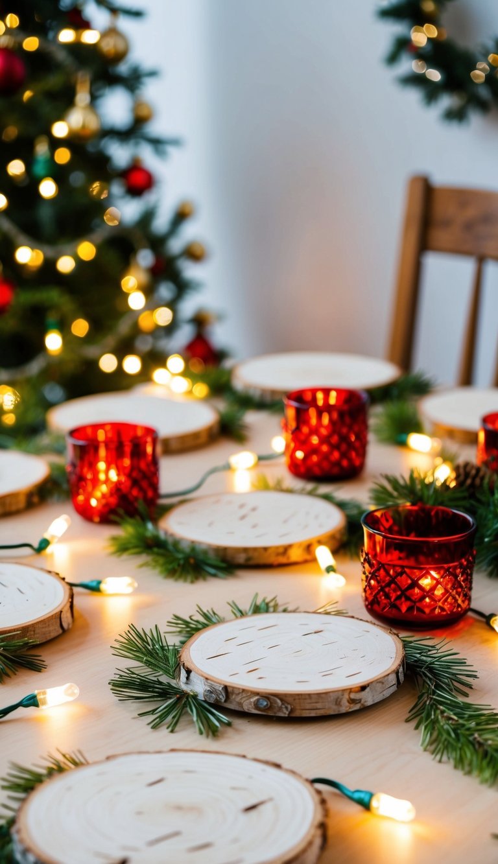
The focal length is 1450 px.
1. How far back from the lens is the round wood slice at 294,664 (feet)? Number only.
2.8
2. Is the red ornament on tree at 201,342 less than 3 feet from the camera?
no
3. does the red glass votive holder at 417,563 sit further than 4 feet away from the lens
no
